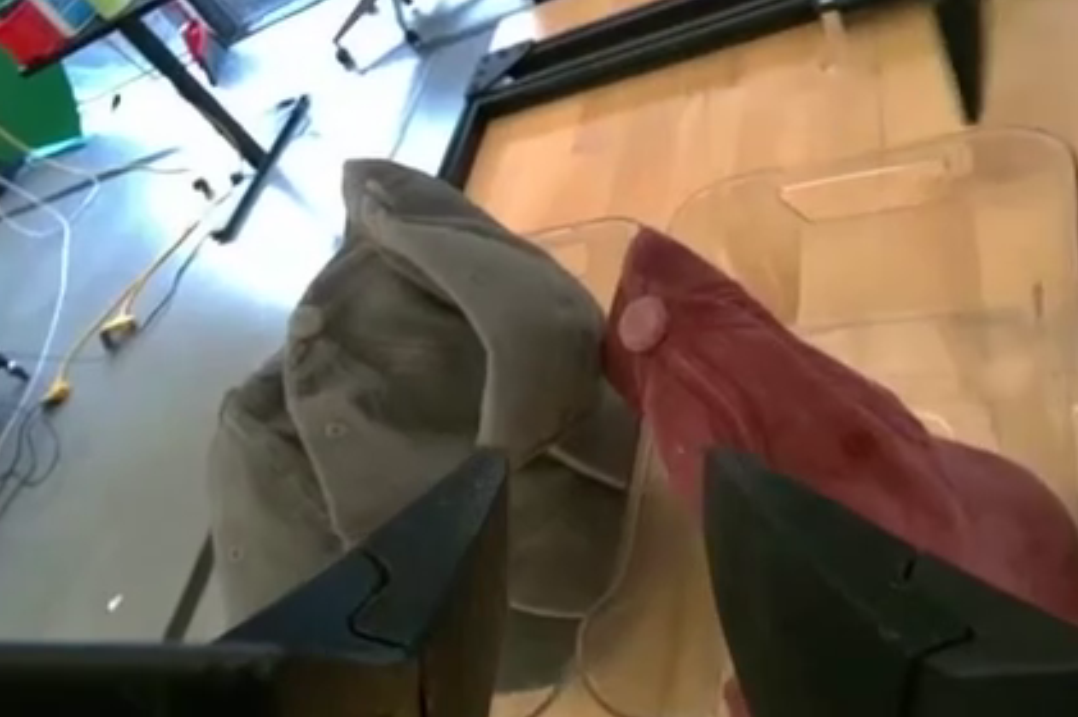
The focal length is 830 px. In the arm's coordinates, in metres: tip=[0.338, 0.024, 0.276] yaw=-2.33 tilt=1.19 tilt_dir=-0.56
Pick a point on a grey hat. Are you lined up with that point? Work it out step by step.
Grey hat: pixel (410, 421)
Spot straight below the gripper: below the picture
Error right in the picture ≈ -0.114 m
Error up in the picture ≈ 0.144 m
Picture right, in the arm's axes = (cos(yaw), sin(yaw)) = (cos(-2.33), sin(-2.33)) = (-0.688, -0.725)
Picture up, in the arm's axes = (-sin(yaw), cos(yaw)) = (0.725, -0.688)
Move = error right × picture right + error up × picture up = -0.114 × (-0.688, -0.725) + 0.144 × (0.725, -0.688) = (0.183, -0.016) m
Target = tip + move = (0.338, 0.024) + (0.183, -0.016) = (0.521, 0.008) m
Distance to move = √(0.183² + (-0.016)²) = 0.184 m
Lined up (within 0.02 m)? 0.184 ≥ 0.02, so no
